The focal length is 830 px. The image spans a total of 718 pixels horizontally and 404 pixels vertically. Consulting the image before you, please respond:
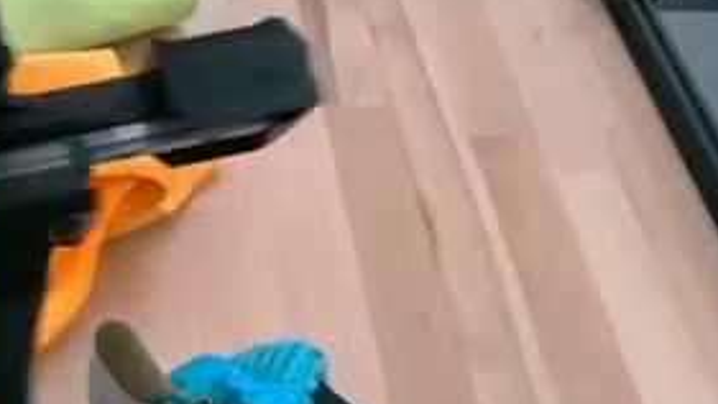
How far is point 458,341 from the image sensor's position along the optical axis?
1.521ft

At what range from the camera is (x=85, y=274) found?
0.400 meters

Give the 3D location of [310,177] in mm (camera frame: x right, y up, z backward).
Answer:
(-31, 14, -504)

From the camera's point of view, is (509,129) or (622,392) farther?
(509,129)

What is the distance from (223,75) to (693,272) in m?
0.434

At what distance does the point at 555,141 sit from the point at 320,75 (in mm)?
158

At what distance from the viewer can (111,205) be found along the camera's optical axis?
0.395 metres

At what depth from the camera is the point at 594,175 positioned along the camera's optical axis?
56.5 cm

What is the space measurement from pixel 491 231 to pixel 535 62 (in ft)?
0.511

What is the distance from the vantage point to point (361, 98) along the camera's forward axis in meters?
0.552

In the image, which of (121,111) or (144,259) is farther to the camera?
(144,259)

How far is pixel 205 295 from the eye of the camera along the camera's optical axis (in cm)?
43.8

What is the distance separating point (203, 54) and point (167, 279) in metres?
0.283

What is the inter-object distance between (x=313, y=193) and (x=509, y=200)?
123 mm

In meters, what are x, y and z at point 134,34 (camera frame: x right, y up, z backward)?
(-0.143, 0.106, -0.523)

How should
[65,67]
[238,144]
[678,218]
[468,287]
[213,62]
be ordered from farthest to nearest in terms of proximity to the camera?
1. [678,218]
2. [468,287]
3. [65,67]
4. [238,144]
5. [213,62]

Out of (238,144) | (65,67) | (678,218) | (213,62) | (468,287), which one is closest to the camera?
(213,62)

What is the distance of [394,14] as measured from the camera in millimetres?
609

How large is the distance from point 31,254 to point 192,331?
0.265 metres

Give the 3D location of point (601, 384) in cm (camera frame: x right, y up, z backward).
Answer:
(12.9, -10.0, -47.3)

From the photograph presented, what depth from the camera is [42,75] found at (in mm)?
425

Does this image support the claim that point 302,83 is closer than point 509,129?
Yes

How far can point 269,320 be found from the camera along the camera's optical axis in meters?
0.439
